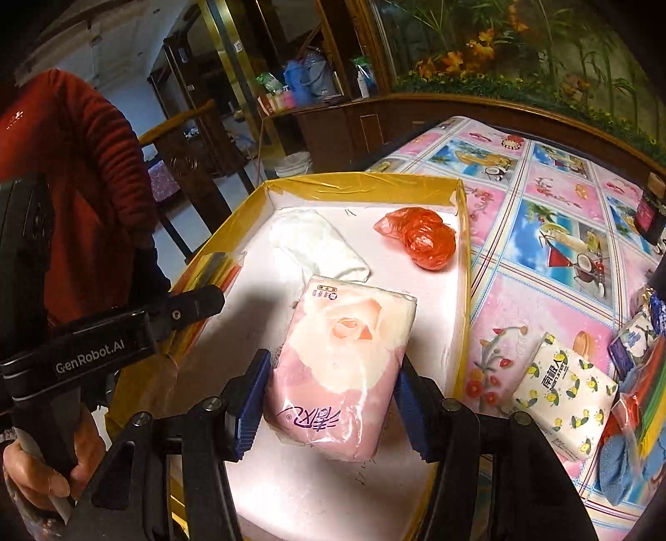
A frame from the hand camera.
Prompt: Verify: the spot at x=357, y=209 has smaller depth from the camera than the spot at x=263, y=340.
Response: No.

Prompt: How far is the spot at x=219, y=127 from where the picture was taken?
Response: Approximately 265.0 centimetres.

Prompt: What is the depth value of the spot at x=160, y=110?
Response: Approximately 297.3 centimetres.

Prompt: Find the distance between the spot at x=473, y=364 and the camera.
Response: Approximately 14.4 centimetres.

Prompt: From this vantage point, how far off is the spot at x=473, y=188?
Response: Approximately 27.1 centimetres.

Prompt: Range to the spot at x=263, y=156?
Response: Approximately 210.0 centimetres.

